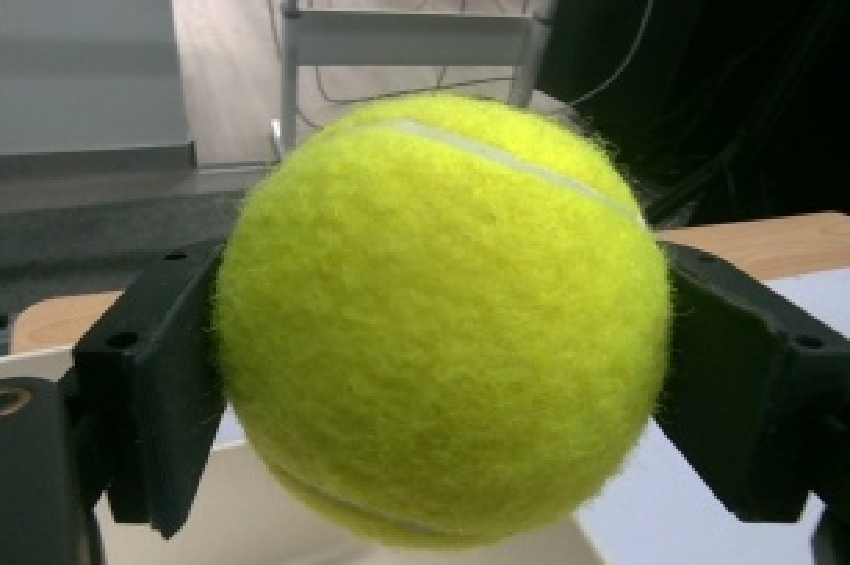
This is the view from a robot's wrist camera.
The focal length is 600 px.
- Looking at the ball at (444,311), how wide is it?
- roughly 6.8 centimeters
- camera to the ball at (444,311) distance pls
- roughly 7.6 centimeters
